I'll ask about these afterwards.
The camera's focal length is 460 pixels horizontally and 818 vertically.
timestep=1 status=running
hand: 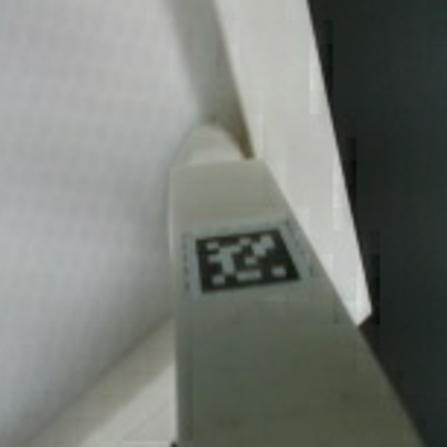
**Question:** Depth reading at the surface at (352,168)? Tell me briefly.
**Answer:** About 19.3 centimetres from the camera.

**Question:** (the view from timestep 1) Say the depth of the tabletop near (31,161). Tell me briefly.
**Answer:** 17.6 centimetres.

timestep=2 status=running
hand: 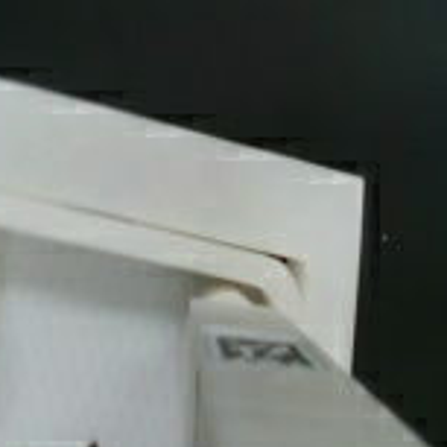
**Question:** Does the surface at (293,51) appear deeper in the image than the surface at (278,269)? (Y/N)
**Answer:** Y

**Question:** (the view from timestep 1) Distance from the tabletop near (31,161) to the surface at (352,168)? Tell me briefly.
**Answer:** Close to 12.7 centimetres.

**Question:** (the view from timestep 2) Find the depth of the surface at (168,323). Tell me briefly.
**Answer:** Roughly 18.6 centimetres from the viewpoint.

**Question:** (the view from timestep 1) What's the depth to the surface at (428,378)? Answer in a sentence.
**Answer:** I'd estimate 21.5 centimetres.

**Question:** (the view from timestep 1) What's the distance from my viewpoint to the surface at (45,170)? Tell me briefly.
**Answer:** Approximately 17.7 centimetres.

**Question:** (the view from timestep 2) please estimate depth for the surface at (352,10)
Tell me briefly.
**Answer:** Close to 19.7 centimetres.

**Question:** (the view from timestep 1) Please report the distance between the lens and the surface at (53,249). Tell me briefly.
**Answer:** Around 18.3 centimetres.

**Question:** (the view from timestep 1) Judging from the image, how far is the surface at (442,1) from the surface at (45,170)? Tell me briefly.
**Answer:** Just about 16.1 centimetres.

